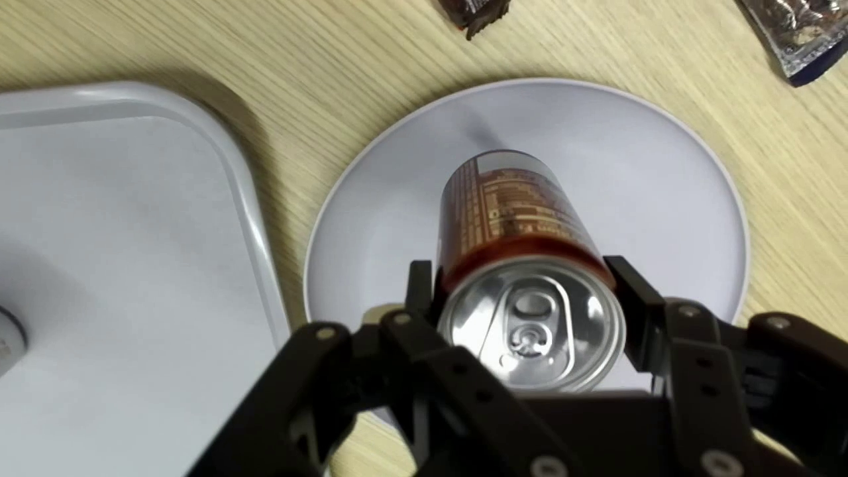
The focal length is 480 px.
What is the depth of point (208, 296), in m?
0.312
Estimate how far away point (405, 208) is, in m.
0.284
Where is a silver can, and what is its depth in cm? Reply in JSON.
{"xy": [531, 313], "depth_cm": 14.3}
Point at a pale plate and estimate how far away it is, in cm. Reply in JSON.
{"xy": [646, 183], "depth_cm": 27.5}
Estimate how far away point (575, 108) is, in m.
0.254
